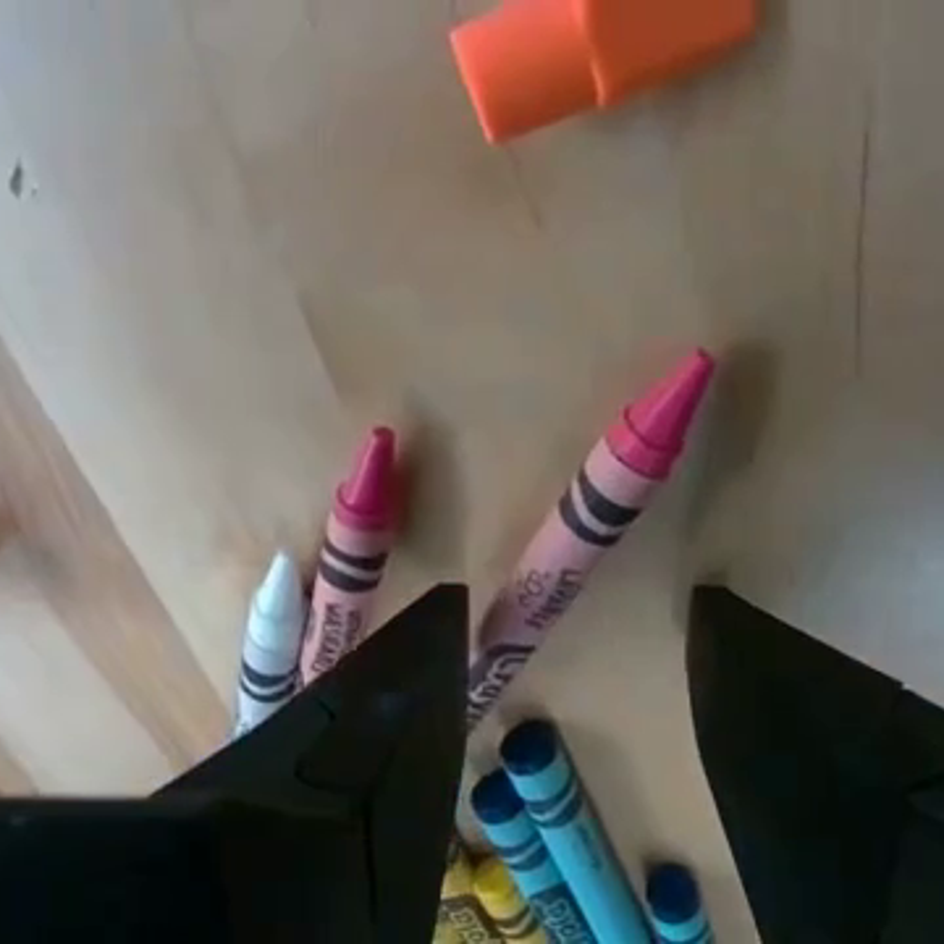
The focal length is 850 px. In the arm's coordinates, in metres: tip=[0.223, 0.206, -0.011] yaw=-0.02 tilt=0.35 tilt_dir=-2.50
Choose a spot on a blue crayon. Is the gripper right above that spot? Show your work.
Blue crayon: pixel (536, 756)
Where the gripper would land: (589, 621)
Gap right in the image ~ -0.006 m
Gap up in the image ~ -0.024 m
Image right, in the arm's axes = (cos(yaw), sin(yaw)) = (cos(-0.02), sin(-0.02)) = (1.000, -0.020)
Image up, in the arm's axes = (-sin(yaw), cos(yaw)) = (0.020, 1.000)
Move = gap right * image right + gap up * image up = -0.006 * (1.000, -0.020) + (-0.024) * (0.020, 1.000) = (-0.006, -0.024) m
Goal = tip + move = (0.223, 0.206) + (-0.006, -0.024) = (0.217, 0.182) m
Distance to move = sqrt((-0.006)**2 + (-0.024)**2) = 0.025 m
Lined up (within 0.02 m)? 0.025 >= 0.02, so no
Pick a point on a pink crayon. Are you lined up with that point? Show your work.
Pink crayon: pixel (360, 515)
Where the gripper would land: (589, 621)
Gap right in the image ~ -0.027 m
Gap up in the image ~ 0.016 m
Image right, in the arm's axes = (cos(yaw), sin(yaw)) = (cos(-0.02), sin(-0.02)) = (1.000, -0.020)
Image up, in the arm's axes = (-sin(yaw), cos(yaw)) = (0.020, 1.000)
Move = gap right * image right + gap up * image up = -0.027 * (1.000, -0.020) + 0.016 * (0.020, 1.000) = (-0.027, 0.017) m
Goal = tip + move = (0.223, 0.206) + (-0.027, 0.017) = (0.196, 0.223) m
Distance to move = sqrt((-0.027)**2 + 0.017**2) = 0.032 m
Lined up (within 0.02 m)? 0.032 >= 0.02, so no
